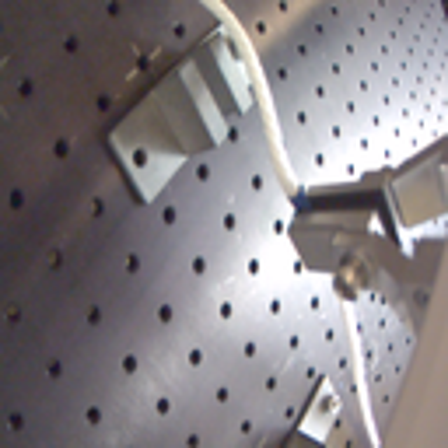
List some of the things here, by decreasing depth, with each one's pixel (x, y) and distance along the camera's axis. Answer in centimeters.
silver metal bracket: [323, 411]; 22.0 cm
silver metal bracket: [187, 113]; 14.5 cm

